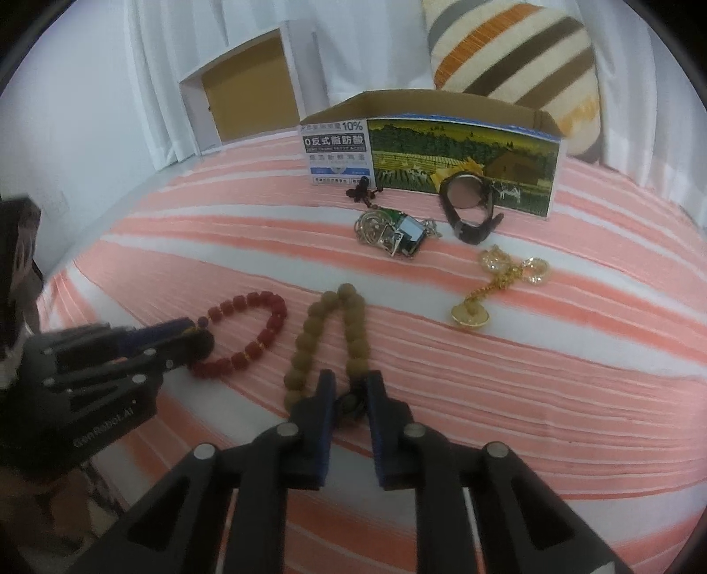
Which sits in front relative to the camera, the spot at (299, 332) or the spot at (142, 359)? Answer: the spot at (142, 359)
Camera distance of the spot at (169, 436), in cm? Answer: ~11.7 cm
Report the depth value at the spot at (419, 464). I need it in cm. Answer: ~6.4 cm
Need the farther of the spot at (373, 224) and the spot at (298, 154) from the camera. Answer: the spot at (298, 154)
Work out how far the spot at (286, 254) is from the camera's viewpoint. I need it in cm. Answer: ~21.6 cm
